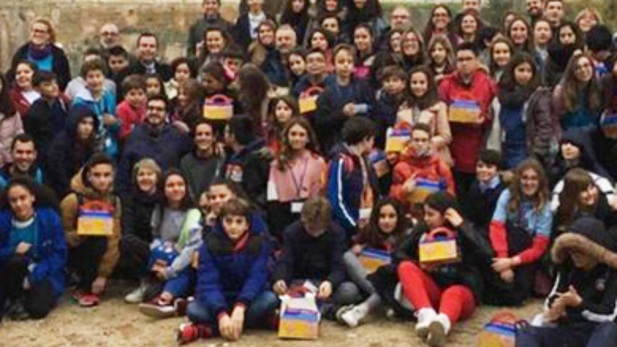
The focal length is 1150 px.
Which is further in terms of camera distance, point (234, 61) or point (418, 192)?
point (234, 61)

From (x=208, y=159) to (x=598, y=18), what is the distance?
3.24 meters

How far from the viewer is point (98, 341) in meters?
6.03

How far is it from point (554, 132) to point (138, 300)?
274 cm

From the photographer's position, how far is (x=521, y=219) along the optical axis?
6.29 metres

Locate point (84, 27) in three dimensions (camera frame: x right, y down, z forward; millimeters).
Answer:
(-14278, -9298, 73381)

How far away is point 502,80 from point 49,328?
3161 millimetres

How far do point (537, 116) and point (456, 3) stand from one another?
56318mm

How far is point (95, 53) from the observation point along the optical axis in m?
8.34

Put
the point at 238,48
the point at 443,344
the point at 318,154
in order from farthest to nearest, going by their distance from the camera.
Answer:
the point at 238,48
the point at 318,154
the point at 443,344

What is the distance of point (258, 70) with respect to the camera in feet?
25.3

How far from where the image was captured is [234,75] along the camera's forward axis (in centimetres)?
785

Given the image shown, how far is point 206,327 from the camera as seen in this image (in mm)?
6031

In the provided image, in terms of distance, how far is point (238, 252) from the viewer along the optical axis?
6138mm

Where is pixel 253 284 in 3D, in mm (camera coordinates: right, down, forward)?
(-285, 579, 6082)

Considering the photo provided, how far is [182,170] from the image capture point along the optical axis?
7009 millimetres

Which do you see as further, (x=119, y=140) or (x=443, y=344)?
(x=119, y=140)

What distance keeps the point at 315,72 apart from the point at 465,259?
196 cm

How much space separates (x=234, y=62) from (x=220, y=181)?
1586mm

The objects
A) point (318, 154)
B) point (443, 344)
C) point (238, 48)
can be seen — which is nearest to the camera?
point (443, 344)

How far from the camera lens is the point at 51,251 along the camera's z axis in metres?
6.57

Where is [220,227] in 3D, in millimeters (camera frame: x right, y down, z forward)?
(-467, 285, 6165)

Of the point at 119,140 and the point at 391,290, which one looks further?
the point at 119,140
